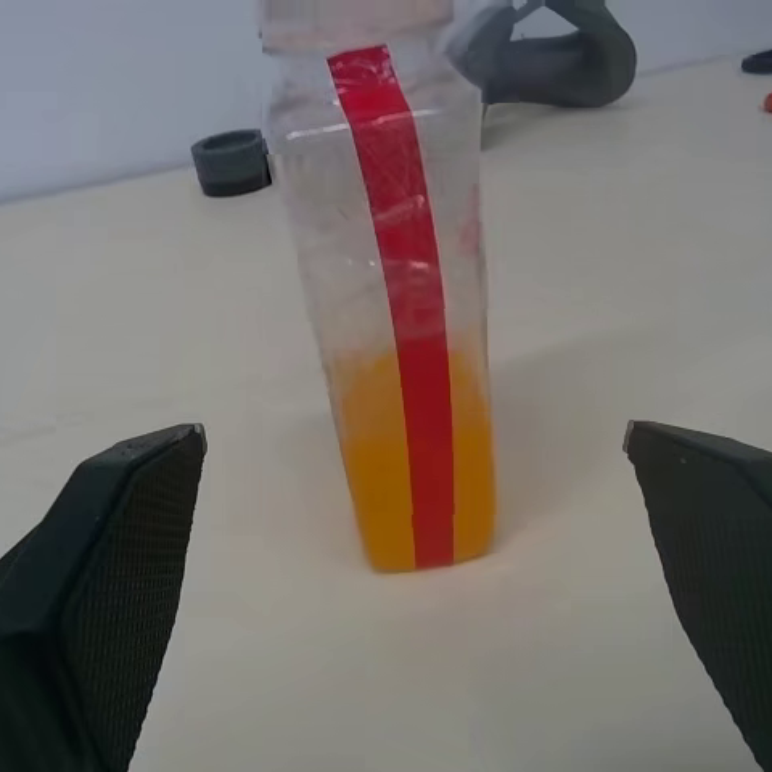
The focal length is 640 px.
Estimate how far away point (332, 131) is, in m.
0.124
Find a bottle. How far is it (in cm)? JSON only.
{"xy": [373, 121], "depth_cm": 12.3}
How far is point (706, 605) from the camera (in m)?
0.081
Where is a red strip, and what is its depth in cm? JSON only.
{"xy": [362, 73], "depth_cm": 12.4}
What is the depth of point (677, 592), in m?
0.089
